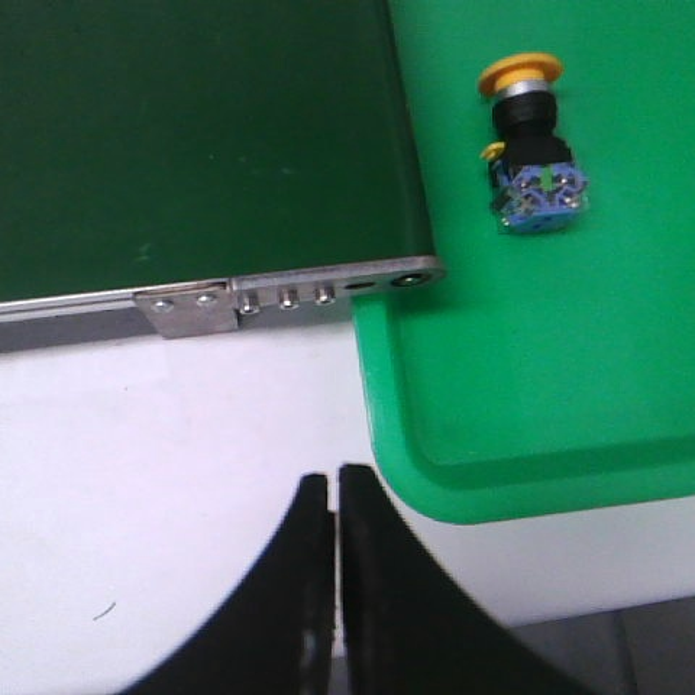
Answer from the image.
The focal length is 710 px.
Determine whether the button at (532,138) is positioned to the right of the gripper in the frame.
Yes.

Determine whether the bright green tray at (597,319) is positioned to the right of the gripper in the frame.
Yes.

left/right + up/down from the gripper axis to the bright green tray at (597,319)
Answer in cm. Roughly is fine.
12 centimetres to the right and 4 centimetres down.

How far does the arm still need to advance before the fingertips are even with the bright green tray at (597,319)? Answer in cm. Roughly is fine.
22 centimetres.

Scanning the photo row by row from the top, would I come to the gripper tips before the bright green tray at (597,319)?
No.

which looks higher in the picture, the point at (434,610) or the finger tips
The finger tips.

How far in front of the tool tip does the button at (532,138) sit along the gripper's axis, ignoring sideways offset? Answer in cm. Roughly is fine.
23 centimetres.

